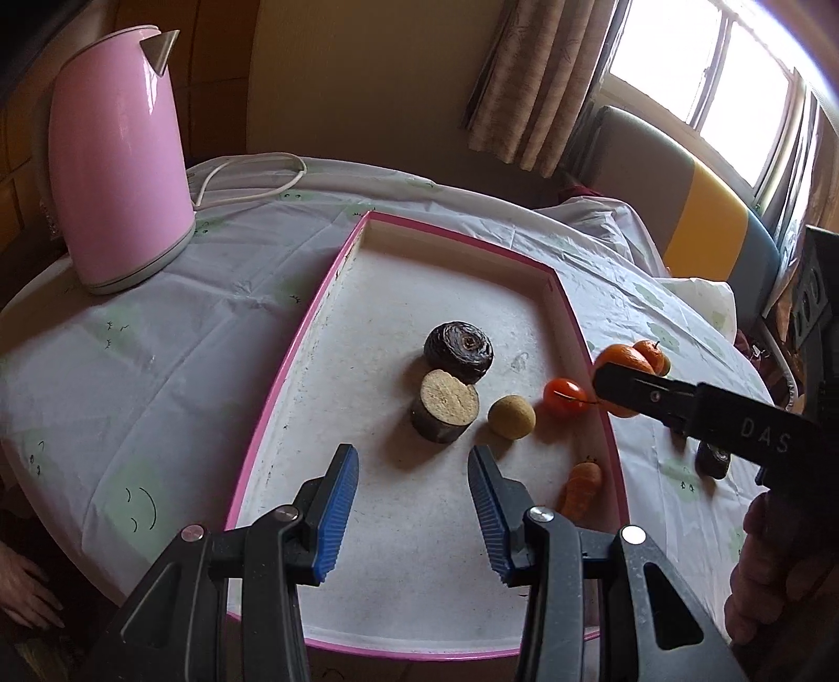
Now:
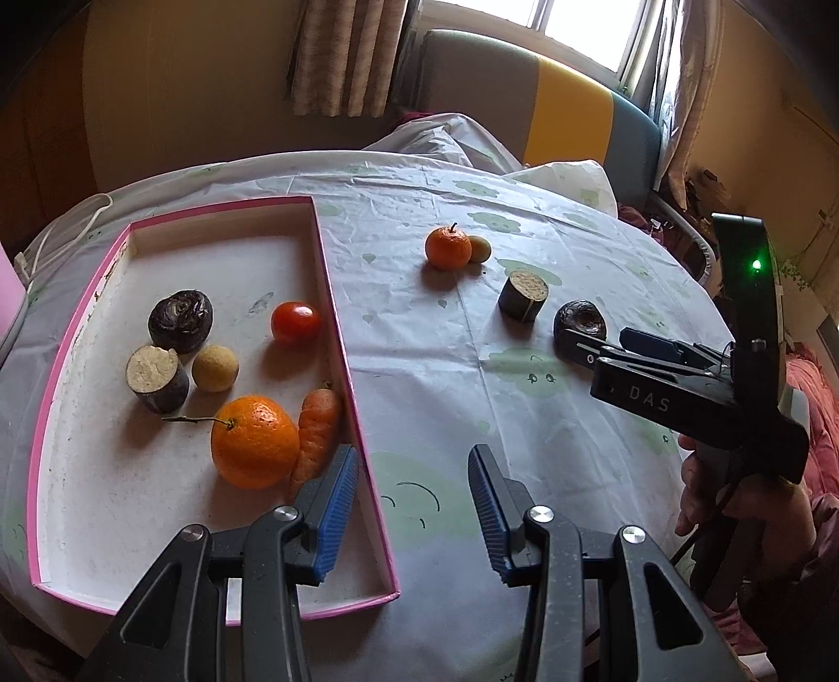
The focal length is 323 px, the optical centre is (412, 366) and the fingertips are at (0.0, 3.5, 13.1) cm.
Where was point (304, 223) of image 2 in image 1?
[541, 291]
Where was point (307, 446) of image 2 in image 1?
[578, 506]
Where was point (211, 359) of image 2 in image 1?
[517, 412]
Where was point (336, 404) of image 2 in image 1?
[600, 478]
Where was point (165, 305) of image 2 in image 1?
[451, 332]
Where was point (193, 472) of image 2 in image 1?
[469, 510]
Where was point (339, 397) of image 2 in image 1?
[601, 473]
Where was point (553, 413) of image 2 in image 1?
[690, 515]
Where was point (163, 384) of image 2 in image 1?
[468, 420]
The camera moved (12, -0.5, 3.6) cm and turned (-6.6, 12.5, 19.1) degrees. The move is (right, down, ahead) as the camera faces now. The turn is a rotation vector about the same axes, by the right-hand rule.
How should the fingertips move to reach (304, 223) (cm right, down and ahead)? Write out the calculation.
In image 1: (541, 291)
Lens distortion: too large to triangulate
Depth by eye ≈ 25.3 cm
Right of the camera ≈ -9.5 cm
Down from the camera ≈ -12.5 cm
Offset = (right, down, depth) - fingertips = (-9.5, -12.5, 25.3) - (0.0, 3.5, 13.1) = (-9.5, -16.0, 12.2) cm
Is that point where the fingertips would close? no
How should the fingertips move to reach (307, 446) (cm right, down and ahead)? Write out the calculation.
In image 1: (578, 506)
Lens distortion: too large to triangulate
Depth by eye ≈ 13.3 cm
Right of the camera ≈ -4.6 cm
Down from the camera ≈ 3.5 cm
Offset = (right, down, depth) - fingertips = (-4.6, 3.5, 13.3) - (0.0, 3.5, 13.1) = (-4.6, 0.0, 0.2) cm
Is that point where the fingertips would close? maybe
